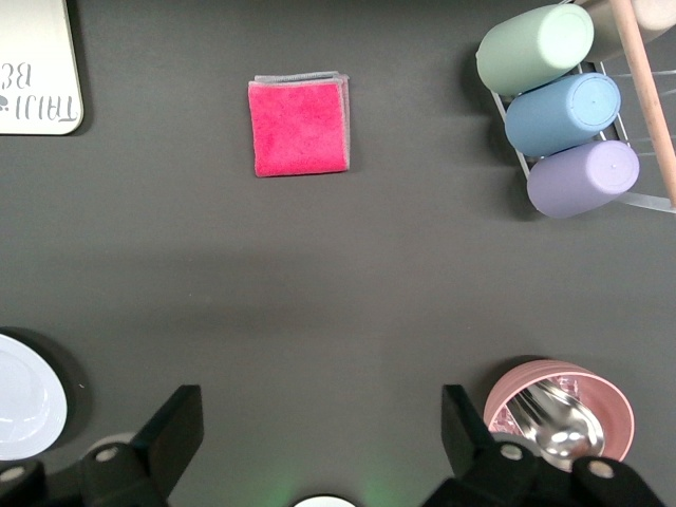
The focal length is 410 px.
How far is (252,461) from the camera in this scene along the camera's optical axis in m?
0.672

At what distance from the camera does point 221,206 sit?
22.05 inches

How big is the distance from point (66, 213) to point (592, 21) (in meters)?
0.673

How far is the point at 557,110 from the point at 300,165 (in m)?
0.294

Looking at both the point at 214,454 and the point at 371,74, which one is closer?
the point at 371,74

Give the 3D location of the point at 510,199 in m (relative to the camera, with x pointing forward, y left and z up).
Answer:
(0.552, -0.230, 0.076)

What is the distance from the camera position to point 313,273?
1.916 ft

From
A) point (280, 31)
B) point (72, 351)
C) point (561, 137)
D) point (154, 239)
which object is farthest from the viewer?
point (72, 351)

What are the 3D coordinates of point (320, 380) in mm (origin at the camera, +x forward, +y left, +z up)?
(631, 32, -194)

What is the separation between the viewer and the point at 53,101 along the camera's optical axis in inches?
20.55

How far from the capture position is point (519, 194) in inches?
21.67

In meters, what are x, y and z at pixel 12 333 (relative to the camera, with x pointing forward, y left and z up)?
(0.615, 0.500, -0.119)

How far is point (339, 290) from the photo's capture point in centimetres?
59.1

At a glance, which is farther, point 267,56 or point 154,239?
point 154,239

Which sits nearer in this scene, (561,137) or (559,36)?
(559,36)

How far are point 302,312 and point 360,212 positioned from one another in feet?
0.554

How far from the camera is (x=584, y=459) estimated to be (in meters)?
0.101

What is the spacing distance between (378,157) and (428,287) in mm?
197

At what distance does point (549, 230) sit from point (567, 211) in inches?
4.66

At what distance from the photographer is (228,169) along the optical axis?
54.7cm

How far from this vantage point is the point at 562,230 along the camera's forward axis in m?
0.563

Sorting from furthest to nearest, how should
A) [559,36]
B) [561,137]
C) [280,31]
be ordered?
[280,31]
[561,137]
[559,36]

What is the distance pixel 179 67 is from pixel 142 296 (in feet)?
1.055
